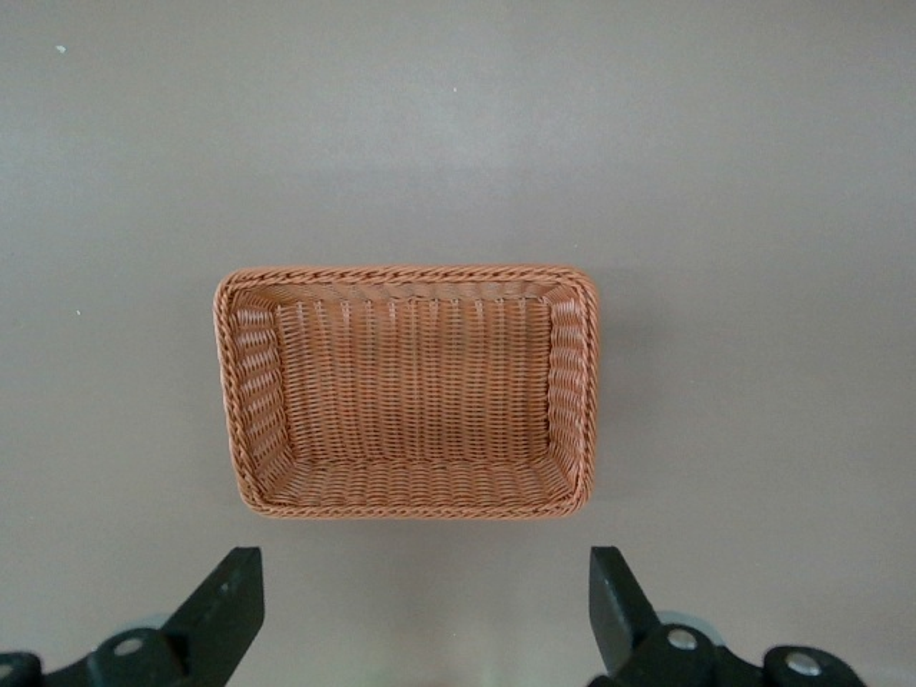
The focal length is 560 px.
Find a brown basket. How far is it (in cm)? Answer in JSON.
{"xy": [392, 392], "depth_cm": 56.3}
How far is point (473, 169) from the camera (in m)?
0.516
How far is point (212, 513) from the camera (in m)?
0.595
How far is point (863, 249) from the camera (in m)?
0.526
